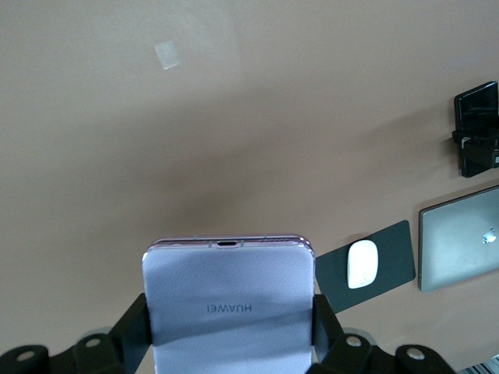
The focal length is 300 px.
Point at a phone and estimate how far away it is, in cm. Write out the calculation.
Pixel: (231, 299)
Endpoints: (147, 304), (312, 304)
Size in the image = 312 - 147 = 165 px
Real size ≈ 7.2 cm
Depth = focal length · real size / size in the image = 300 · 7.2 / 165 = 13.1 cm
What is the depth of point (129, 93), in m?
0.40
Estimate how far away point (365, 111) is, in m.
0.48
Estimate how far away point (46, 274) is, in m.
0.48
